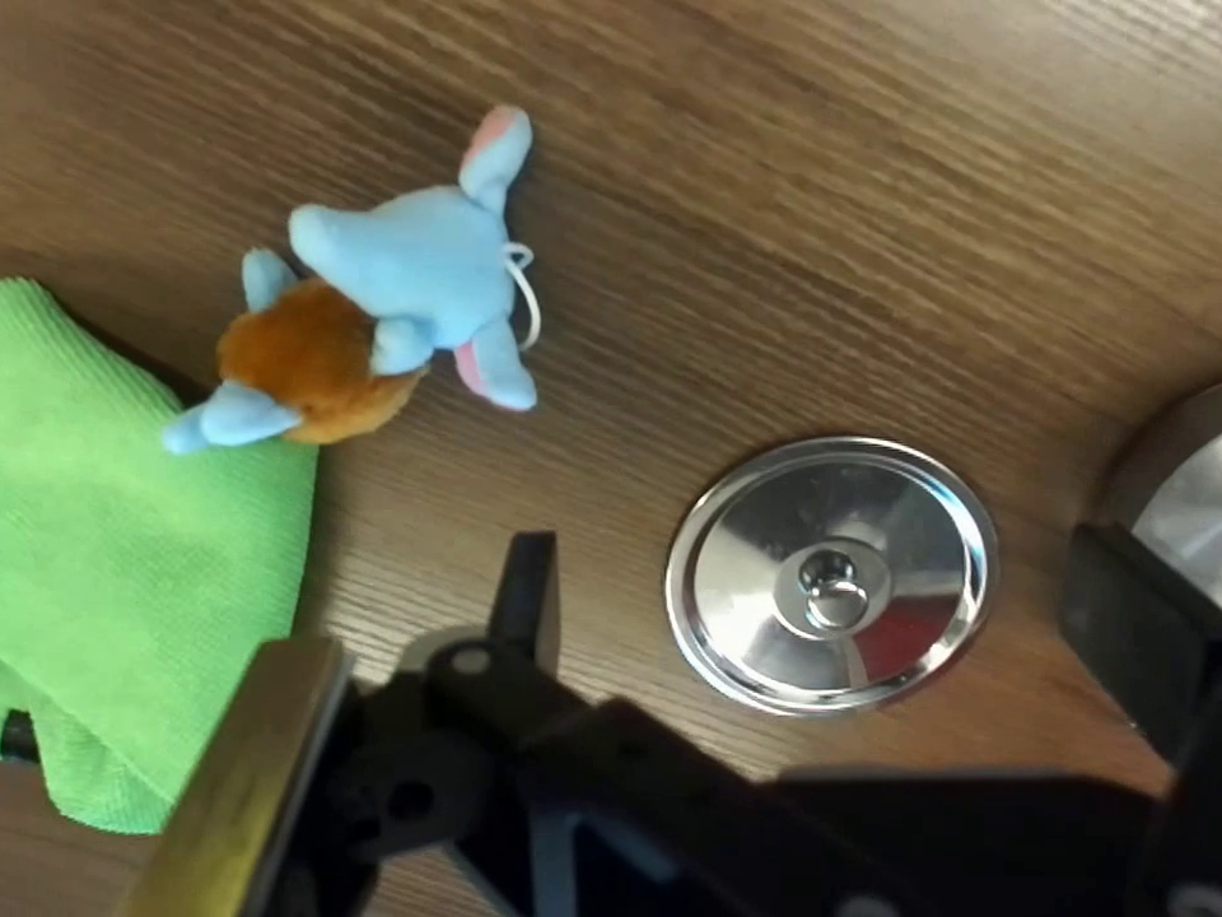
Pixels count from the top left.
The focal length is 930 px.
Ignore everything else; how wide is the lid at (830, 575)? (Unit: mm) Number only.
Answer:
100
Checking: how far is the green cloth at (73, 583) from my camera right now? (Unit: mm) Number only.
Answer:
244
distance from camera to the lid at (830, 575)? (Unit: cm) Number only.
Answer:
28.3
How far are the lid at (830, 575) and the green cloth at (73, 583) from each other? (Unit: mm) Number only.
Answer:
209
